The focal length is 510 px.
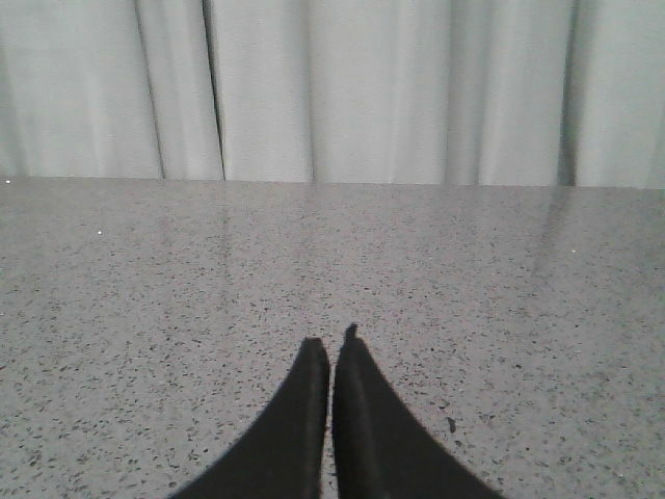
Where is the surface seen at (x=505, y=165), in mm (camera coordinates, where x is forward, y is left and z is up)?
(611, -205, 75)

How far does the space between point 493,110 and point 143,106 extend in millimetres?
403

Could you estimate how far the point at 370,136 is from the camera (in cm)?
61.0

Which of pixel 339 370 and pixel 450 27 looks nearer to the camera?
pixel 339 370

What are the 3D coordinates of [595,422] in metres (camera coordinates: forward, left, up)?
(0.240, -0.122, -0.090)

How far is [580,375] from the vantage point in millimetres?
272

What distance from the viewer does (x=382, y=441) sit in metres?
0.074

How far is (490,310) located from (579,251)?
5.60 inches

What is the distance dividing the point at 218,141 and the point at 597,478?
20.19 inches

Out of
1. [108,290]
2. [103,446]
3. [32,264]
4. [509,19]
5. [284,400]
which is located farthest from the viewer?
[509,19]

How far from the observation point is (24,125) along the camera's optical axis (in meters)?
0.624

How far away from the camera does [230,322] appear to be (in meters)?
0.320

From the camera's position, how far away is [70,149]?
626 mm

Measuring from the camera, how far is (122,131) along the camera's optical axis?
60.8 centimetres

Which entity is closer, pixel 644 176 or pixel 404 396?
pixel 404 396

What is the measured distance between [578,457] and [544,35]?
0.479 metres

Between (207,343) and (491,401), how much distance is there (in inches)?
6.24

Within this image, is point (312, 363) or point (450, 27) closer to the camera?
point (312, 363)

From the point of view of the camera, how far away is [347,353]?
103 millimetres

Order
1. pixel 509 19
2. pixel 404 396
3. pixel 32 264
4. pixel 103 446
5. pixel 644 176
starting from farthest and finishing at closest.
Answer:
pixel 644 176
pixel 509 19
pixel 32 264
pixel 404 396
pixel 103 446

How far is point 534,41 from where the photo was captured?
0.562 meters

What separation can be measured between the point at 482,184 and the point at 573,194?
9.8cm

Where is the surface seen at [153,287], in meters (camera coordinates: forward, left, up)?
(0.365, 0.127, -0.041)
